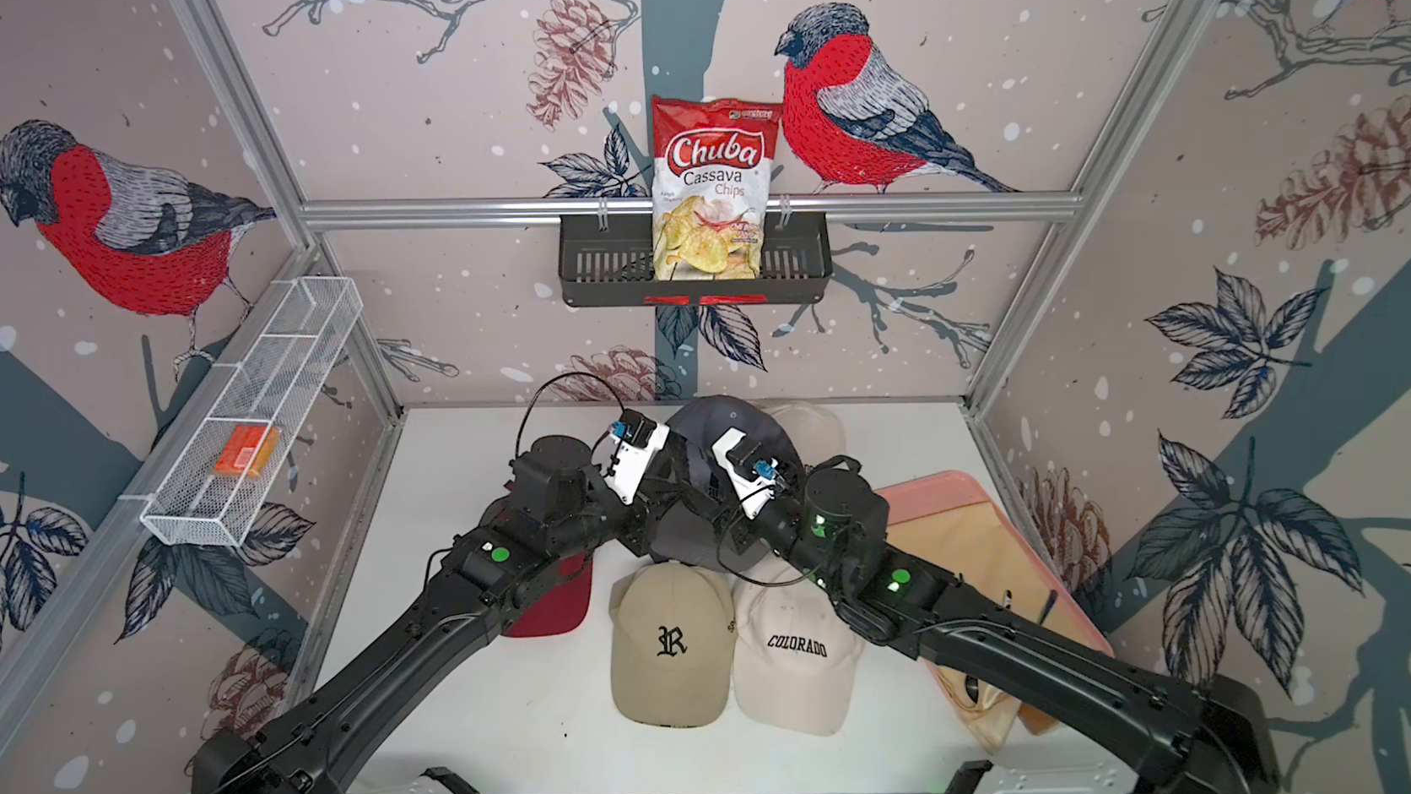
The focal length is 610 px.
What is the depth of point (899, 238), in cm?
102.9
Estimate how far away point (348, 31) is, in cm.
78.5
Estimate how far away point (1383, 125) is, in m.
0.570
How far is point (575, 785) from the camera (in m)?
0.821
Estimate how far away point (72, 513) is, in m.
0.603
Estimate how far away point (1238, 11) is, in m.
0.709
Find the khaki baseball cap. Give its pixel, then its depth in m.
(673, 622), 0.853 m
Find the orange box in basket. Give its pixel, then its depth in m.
(245, 451), 0.725 m
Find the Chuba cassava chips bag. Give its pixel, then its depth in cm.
(711, 159), 86.7 cm
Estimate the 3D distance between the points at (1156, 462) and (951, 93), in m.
0.578
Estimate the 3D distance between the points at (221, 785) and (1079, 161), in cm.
124.0
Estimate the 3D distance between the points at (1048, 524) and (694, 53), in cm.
94.6
